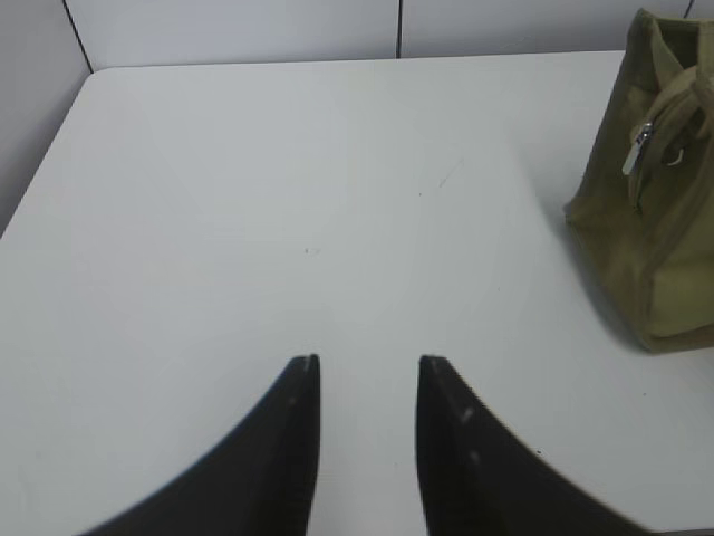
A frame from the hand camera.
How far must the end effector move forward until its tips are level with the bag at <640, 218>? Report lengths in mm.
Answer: about 280 mm
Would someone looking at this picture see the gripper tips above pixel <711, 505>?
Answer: yes
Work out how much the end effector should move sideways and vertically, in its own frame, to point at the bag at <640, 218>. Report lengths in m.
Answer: 0.200 m to the right, 0.049 m down
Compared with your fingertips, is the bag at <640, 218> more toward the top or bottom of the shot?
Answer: top
